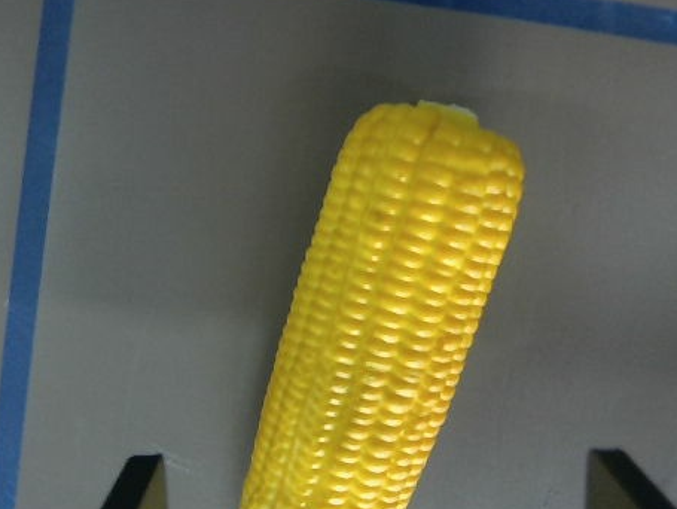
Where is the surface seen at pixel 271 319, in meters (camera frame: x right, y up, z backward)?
(-0.021, -0.020, -0.218)

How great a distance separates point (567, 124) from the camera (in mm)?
206

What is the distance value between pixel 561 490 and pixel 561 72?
0.130m

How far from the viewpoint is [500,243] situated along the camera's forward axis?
173mm

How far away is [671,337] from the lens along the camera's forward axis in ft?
0.706

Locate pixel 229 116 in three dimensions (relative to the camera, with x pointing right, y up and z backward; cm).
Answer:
(-3.3, 4.2, -20.8)

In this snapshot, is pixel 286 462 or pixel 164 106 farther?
pixel 164 106

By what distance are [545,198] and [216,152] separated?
10.1cm

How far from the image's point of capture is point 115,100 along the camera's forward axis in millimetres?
208

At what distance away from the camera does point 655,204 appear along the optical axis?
8.21 inches

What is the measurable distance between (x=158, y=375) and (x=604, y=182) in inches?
5.96

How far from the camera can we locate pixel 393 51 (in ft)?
0.667

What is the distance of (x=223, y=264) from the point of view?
0.708 feet

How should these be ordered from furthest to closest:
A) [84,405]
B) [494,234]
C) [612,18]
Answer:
[84,405], [612,18], [494,234]

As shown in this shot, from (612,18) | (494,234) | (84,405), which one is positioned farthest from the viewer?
(84,405)

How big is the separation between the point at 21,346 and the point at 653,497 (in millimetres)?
186

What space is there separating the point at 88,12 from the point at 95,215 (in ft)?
0.204

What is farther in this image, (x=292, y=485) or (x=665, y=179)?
(x=665, y=179)

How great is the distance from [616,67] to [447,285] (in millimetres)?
90

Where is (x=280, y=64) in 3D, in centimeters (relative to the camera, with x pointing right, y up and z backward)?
(-1.8, 5.7, -20.5)

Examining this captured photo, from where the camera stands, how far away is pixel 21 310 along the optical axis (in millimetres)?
220

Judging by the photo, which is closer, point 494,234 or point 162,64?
point 494,234

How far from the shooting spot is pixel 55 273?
0.218 metres
